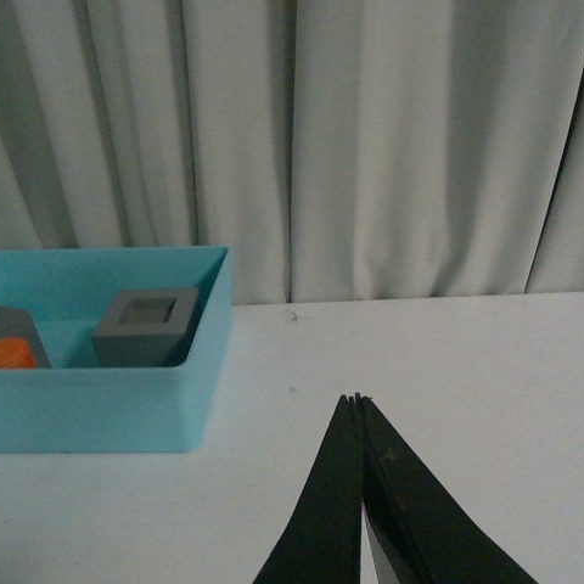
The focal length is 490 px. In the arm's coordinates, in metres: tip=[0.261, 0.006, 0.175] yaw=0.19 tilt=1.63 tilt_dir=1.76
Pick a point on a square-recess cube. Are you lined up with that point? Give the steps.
Square-recess cube: at (145, 329)
Going straight down, the gripper lands: below the picture
Gap right in the picture ≈ -0.162 m
Gap up in the picture ≈ 0.324 m
Picture right, in the arm's axes = (cos(yaw), sin(yaw)) = (cos(0.19), sin(0.19)) = (0.982, 0.189)
Picture up, in the arm's axes = (-sin(yaw), cos(yaw)) = (-0.189, 0.982)
Move = gap right × picture right + gap up × picture up = -0.162 × (0.982, 0.189) + 0.324 × (-0.189, 0.982) = (-0.220, 0.288) m
Target = tip + move = (0.261, 0.006) + (-0.220, 0.288) = (0.041, 0.294) m
Length of the move = √((-0.220)² + 0.288²) = 0.362 m
Lined up (within 0.02 m)? 0.362 ≥ 0.02, so no
